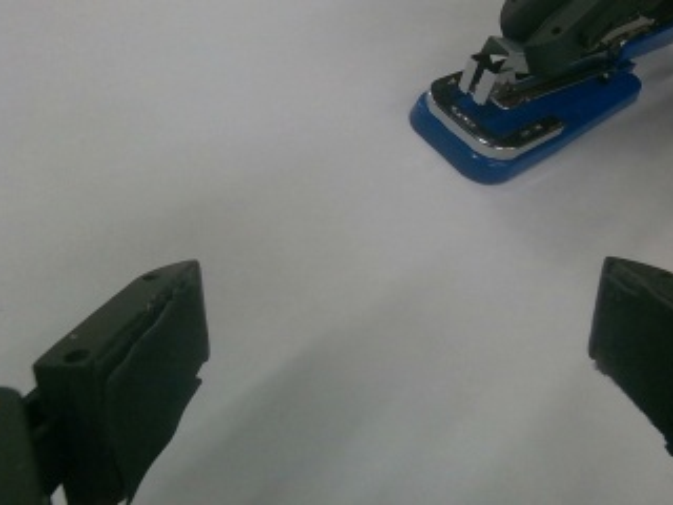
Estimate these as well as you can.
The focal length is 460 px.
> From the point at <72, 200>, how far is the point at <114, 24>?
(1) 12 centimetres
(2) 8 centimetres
(1)
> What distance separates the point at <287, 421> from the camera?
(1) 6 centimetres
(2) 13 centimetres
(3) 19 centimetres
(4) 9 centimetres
(2)
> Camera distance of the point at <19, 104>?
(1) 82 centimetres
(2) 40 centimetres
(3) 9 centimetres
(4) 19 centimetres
(4)
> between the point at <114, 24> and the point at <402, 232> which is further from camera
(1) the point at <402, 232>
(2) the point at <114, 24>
(2)
